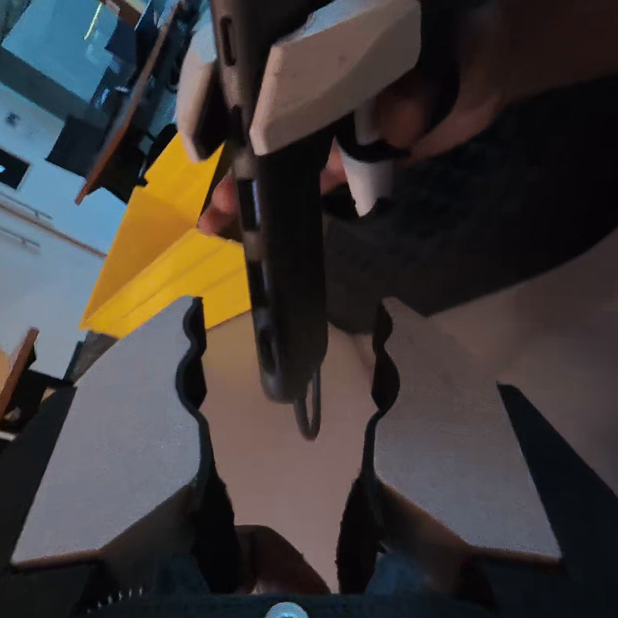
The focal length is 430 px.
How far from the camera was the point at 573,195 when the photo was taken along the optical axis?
19.1cm

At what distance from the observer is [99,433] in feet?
0.253

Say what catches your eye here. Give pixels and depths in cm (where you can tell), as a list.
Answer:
- yellow bin [160, 252]
- white table [612, 431]: 15.4 cm
- long dark USB hub [289, 264]: 12.3 cm

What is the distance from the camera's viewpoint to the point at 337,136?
0.466 feet

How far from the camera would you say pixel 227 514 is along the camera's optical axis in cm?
25.7

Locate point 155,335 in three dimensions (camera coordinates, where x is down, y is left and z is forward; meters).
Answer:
(0.007, 0.038, 0.105)

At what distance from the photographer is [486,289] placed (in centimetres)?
21.4

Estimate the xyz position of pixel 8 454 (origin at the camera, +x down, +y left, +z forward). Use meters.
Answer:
(0.026, 0.053, 0.072)

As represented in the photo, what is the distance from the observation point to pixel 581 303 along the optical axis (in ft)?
0.598

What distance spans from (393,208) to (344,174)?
0.059 metres

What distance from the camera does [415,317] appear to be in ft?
0.378

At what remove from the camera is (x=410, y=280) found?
0.235 metres

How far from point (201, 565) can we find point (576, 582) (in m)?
0.185
